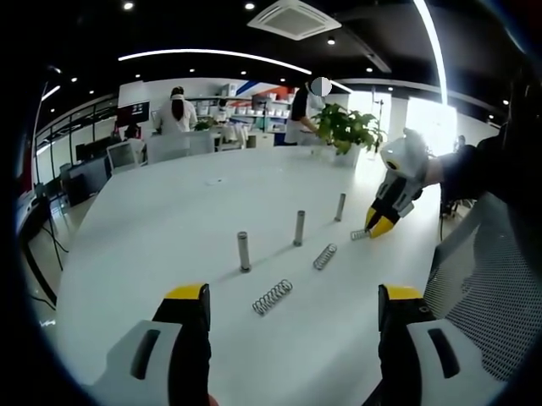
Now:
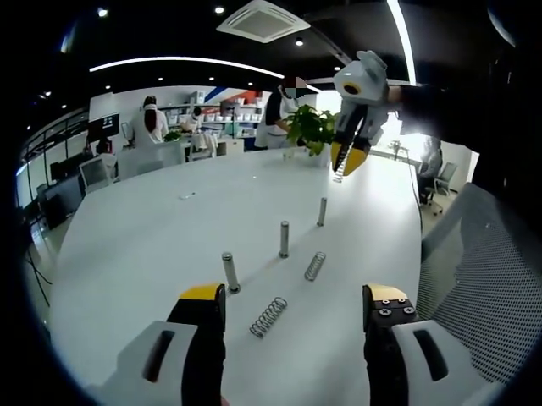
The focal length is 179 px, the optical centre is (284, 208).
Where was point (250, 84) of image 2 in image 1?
[282, 80]
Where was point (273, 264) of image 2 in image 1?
[285, 250]
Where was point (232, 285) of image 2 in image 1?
[244, 264]
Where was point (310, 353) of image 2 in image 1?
[305, 338]
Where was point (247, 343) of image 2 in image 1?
[248, 319]
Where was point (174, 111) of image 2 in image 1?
[205, 102]
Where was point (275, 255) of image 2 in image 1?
[289, 243]
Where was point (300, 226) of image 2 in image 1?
[317, 219]
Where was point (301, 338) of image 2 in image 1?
[299, 322]
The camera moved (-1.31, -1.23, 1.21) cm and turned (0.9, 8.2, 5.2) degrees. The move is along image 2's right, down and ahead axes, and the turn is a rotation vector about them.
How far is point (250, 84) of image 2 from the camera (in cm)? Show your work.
Same point in image 1: (282, 80)
Lens distortion: too large to triangulate
Depth ≈ 382.0 cm
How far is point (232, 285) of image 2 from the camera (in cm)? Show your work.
Same point in image 1: (244, 264)
Lens distortion: too large to triangulate
Depth ≈ 19.7 cm
